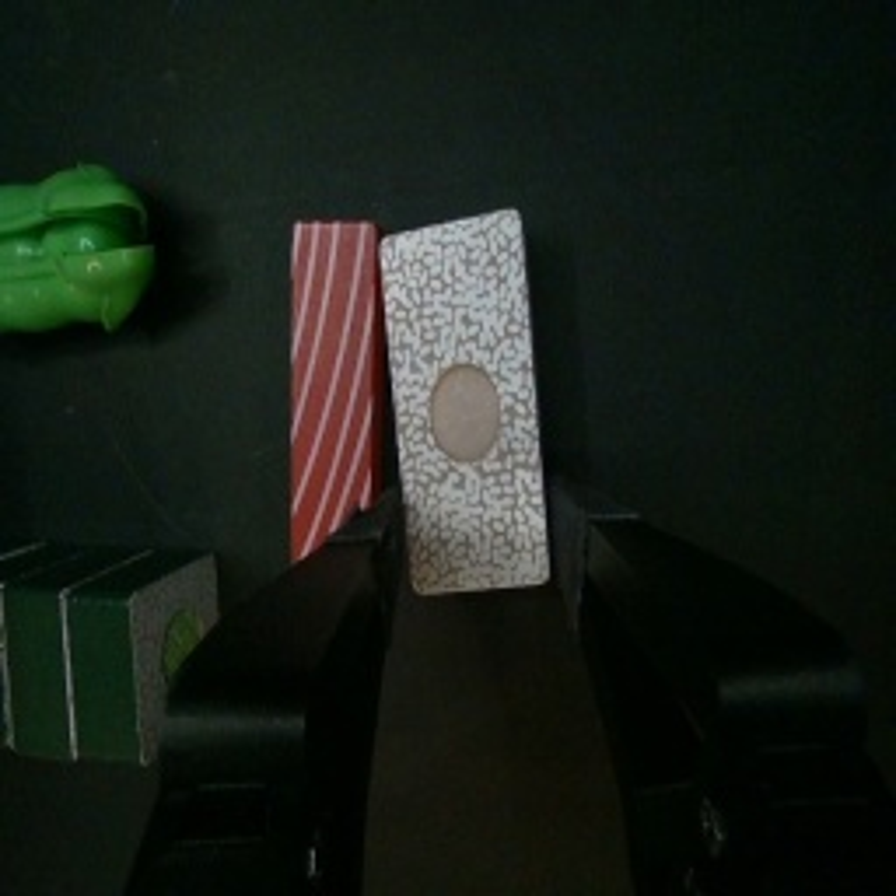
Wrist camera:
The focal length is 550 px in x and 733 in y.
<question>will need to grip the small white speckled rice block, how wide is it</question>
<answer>About 1.4 in</answer>
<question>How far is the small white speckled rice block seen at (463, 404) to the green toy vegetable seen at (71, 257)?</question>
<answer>About 4.3 in</answer>
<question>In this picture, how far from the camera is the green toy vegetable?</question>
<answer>About 5.8 in</answer>
